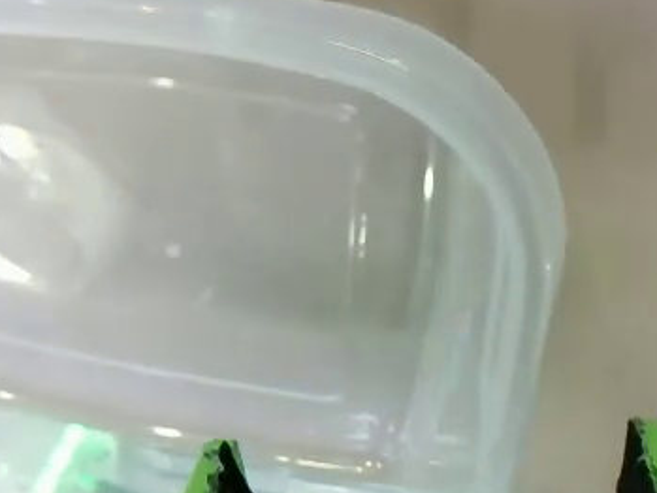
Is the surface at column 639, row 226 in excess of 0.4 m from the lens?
nope
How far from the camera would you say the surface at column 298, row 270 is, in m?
Around 0.218 m.
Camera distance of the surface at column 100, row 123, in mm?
Looks like 209 mm.
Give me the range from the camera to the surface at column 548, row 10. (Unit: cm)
Depth: 16.1 cm.
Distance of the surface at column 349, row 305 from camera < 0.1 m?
nope
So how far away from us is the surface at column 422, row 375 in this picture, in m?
About 0.227 m.
